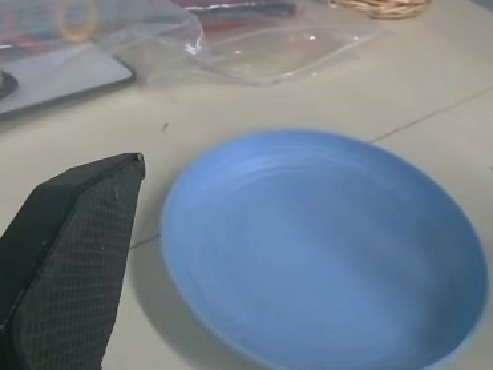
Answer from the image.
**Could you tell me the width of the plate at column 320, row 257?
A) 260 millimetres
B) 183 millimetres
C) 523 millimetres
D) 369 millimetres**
B)

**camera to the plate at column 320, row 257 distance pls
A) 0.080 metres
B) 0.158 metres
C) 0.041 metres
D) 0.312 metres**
D)

